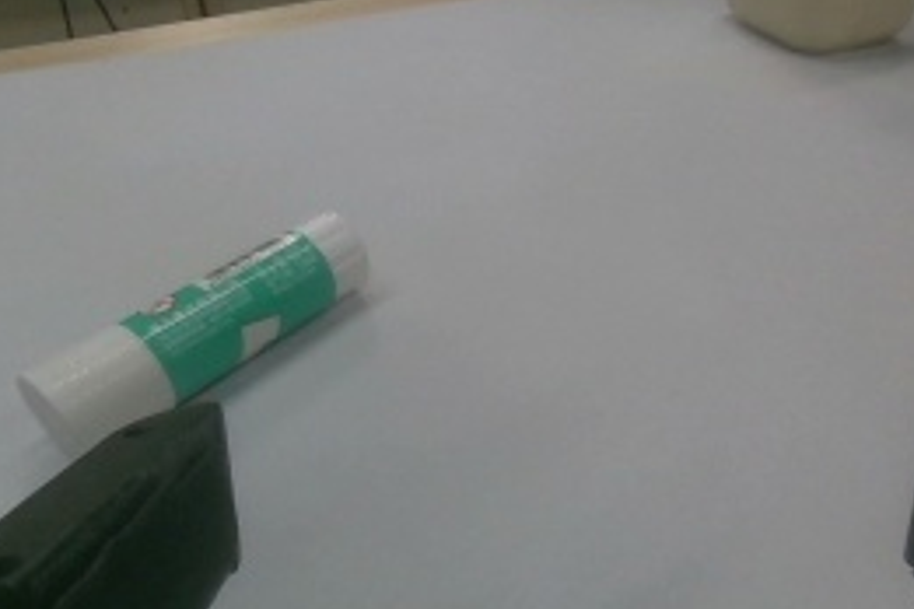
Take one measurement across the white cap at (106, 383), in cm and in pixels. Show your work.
Actual span ≈ 3.1 cm
Edge pixels: (35, 419), (154, 360)
Span in pixels = √((154 − 35)² + (419 − 360)²) = 133 px
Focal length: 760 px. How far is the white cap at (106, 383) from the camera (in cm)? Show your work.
Distance = focal length × actual span / span in pixels = 760 × 3.1 / 133 = 17.7 cm
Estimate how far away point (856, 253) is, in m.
0.264
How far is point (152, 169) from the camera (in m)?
0.293
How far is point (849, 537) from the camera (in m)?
0.180
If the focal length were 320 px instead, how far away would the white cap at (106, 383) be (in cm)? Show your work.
Distance = focal length × actual span / span in pixels = 320 × 3.1 / 133 = 7.5 cm
